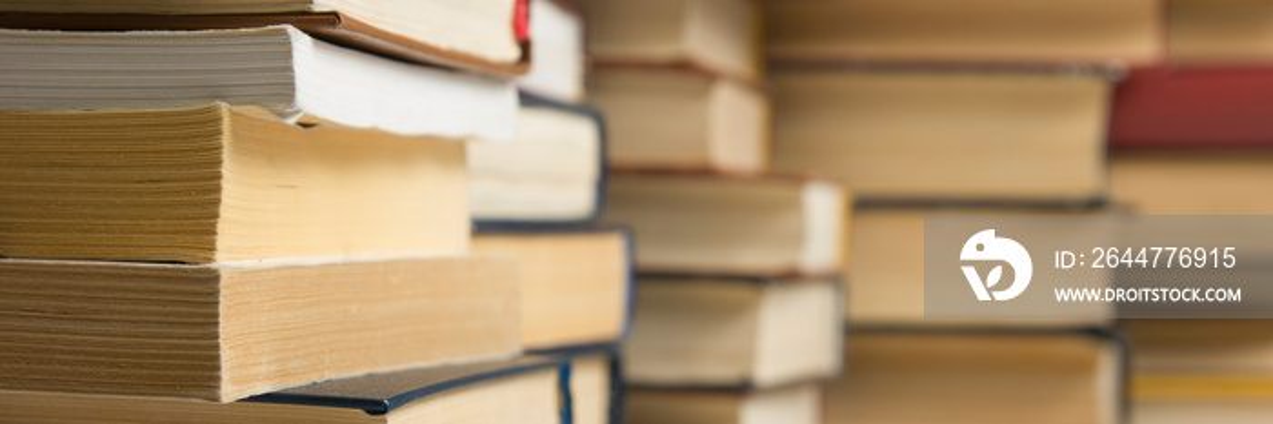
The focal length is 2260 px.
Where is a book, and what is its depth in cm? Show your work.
Location: (944, 130)
Edges: (777, 122), (1104, 137)
Apparent size = √((1104 − 777)² + (137 − 122)²) = 327 px
Actual size ≈ 13.5 cm
Depth = focal length × actual size / apparent size = 2260 × 13.5 / 327 = 93.3 cm
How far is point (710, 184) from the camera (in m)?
0.849
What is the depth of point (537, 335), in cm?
73.4
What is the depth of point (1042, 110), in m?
0.928
